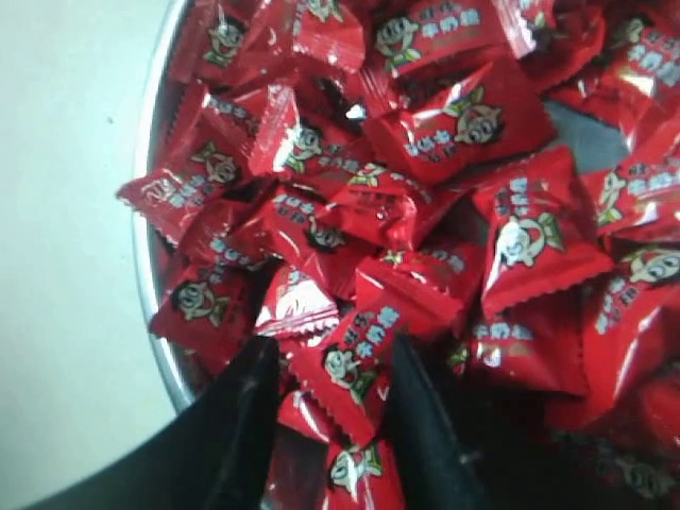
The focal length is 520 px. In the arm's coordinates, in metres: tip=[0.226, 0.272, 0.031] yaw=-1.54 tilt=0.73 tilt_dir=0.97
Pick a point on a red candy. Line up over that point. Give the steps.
Red candy: at (544, 252)
Spot straight below the gripper: (369, 359)
Error right in the picture ~ 0.041 m
Error up in the picture ~ 0.028 m
Picture right, in the arm's axes = (cos(yaw), sin(yaw)) = (cos(-1.54), sin(-1.54)) = (0.031, -1.000)
Picture up, in the arm's axes = (-sin(yaw), cos(yaw)) = (1.000, 0.031)
Move = error right * picture right + error up * picture up = 0.041 * (0.031, -1.000) + 0.028 * (1.000, 0.031) = (0.029, -0.040) m
New position = tip + move = (0.226, 0.272) + (0.029, -0.040) = (0.255, 0.232) m
Length of the move = sqrt(0.029**2 + (-0.040)**2) = 0.049 m
Already lined up (within 0.02 m)? 0.049 >= 0.02, so no
